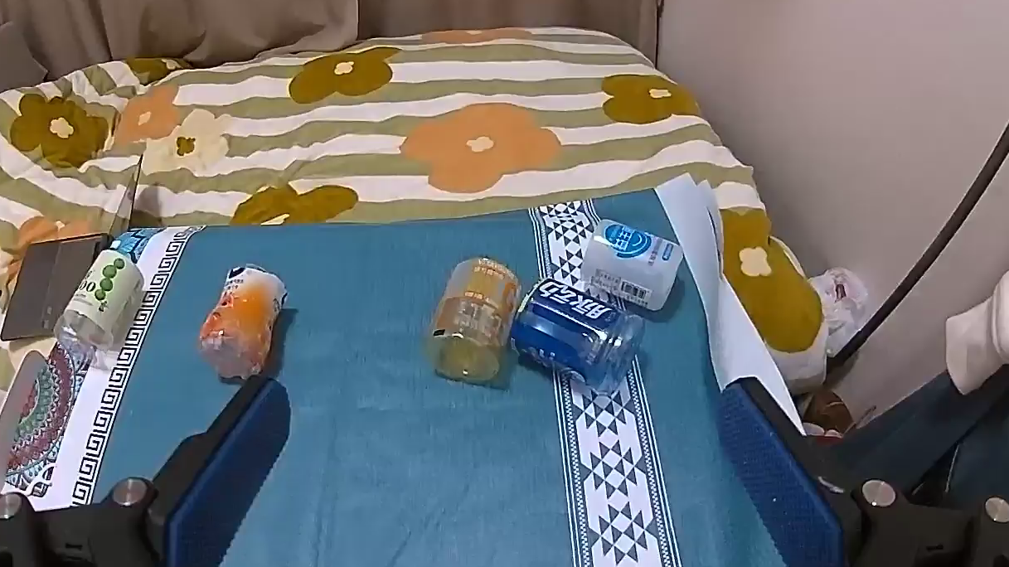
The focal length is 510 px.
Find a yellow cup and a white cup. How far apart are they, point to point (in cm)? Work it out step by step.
Yellow cup: at (472, 319), depth ≈ 36.0 cm
White cup: at (631, 259), depth ≈ 40.5 cm
Gap in the image plane ≈ 13.3 cm
Depth gap = 40.5 - 36.0 = 4.5 cm
Total distance = √(gap in the image plane² + depth gap²) = √(13.3² + 4.5²) = 14.0 cm
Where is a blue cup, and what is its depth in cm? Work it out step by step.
Location: (576, 330)
Opposite edges: (517, 311), (631, 362)
Size in the image = √((631 - 517)² + (362 - 311)²) = 125 px
Actual size ≈ 9.1 cm
Distance = focal length × actual size / size in the image = 510 × 9.1 / 125 = 37.1 cm
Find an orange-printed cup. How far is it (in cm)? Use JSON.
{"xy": [243, 319], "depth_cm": 36.6}
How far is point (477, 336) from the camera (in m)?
0.353
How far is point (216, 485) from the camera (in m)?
0.071
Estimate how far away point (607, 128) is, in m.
0.969
